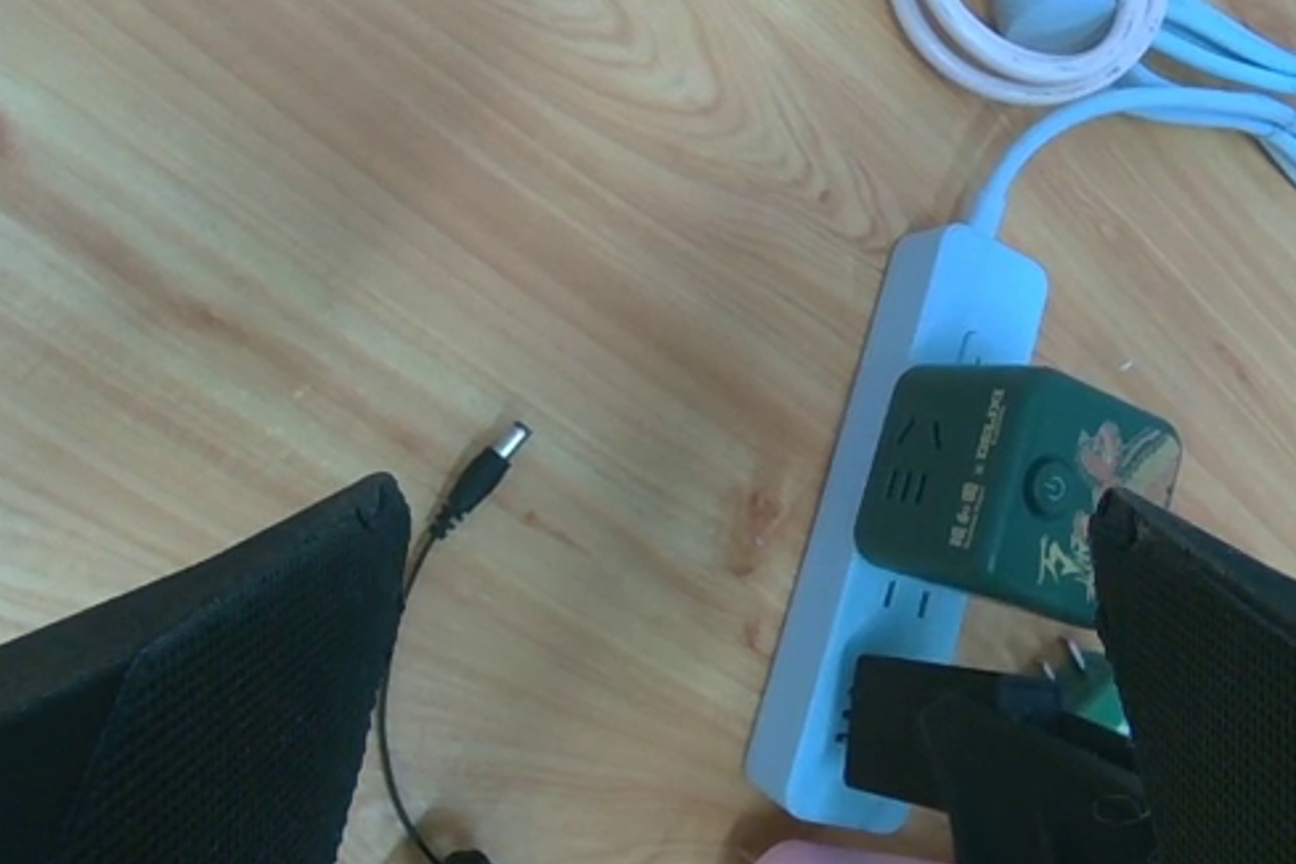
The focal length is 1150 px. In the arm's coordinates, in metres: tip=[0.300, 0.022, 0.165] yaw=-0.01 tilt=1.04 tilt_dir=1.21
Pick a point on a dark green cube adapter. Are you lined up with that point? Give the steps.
Dark green cube adapter: pixel (1003, 454)
Where the gripper would land, going straight down: (427, 474)
Gap right in the picture ≈ 0.113 m
Gap up in the picture ≈ 0.008 m
Picture right, in the arm's axes = (cos(yaw), sin(yaw)) = (cos(-0.01), sin(-0.01)) = (1.000, -0.010)
Picture up, in the arm's axes = (-sin(yaw), cos(yaw)) = (0.010, 1.000)
Move = gap right * picture right + gap up * picture up = 0.113 * (1.000, -0.010) + 0.008 * (0.010, 1.000) = (0.113, 0.007) m
New position = tip + move = (0.300, 0.022) + (0.113, 0.007) = (0.413, 0.029) m
Distance to move = sqrt(0.113^2 + 0.007^2) = 0.113 m
Lined up (within 0.02 m)? 0.113 >= 0.02, so no
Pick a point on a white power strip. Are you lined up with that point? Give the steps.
White power strip: pixel (963, 287)
Where the gripper would land, going straight down: (427, 474)
Gap right in the picture ≈ 0.146 m
Gap up in the picture ≈ 0.057 m
Picture right, in the arm's axes = (cos(yaw), sin(yaw)) = (cos(-0.01), sin(-0.01)) = (1.000, -0.010)
Picture up, in the arm's axes = (-sin(yaw), cos(yaw)) = (0.010, 1.000)
Move = gap right * picture right + gap up * picture up = 0.146 * (1.000, -0.010) + 0.057 * (0.010, 1.000) = (0.147, 0.056) m
New position = tip + move = (0.300, 0.022) + (0.147, 0.056) = (0.447, 0.078) m
Distance to move = sqrt(0.147^2 + 0.056^2) = 0.157 m
Lined up (within 0.02 m)? 0.157 >= 0.02, so no
